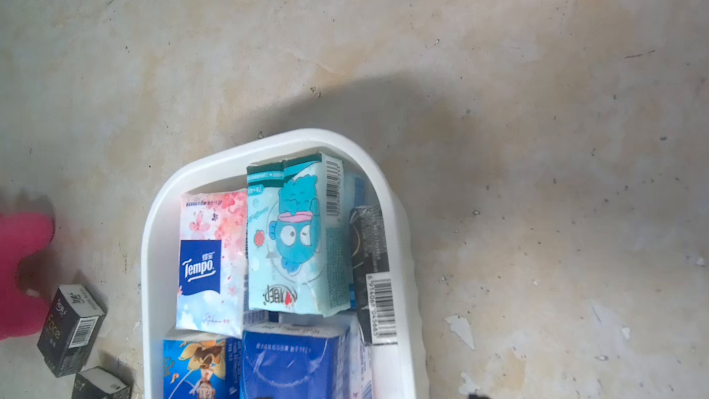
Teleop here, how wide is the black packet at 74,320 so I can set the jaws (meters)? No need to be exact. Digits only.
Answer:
0.05
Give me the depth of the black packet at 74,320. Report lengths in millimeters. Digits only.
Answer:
297
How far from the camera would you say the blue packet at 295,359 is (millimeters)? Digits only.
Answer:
161
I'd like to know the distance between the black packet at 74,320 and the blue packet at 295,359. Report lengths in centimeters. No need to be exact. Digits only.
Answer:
26
